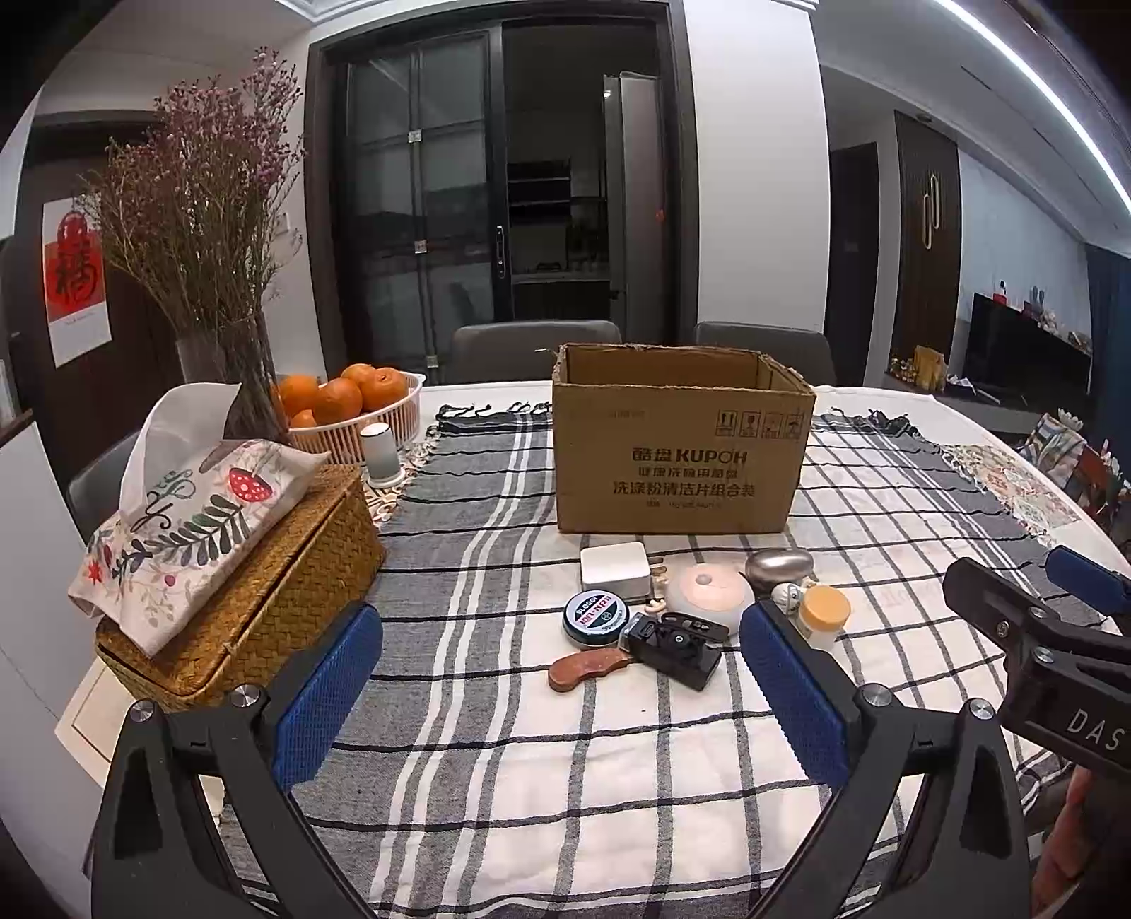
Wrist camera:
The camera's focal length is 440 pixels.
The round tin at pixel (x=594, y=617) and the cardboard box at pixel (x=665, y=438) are 15.6 centimeters apart.
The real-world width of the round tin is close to 4.8 centimeters.
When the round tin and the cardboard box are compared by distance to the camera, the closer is the round tin.
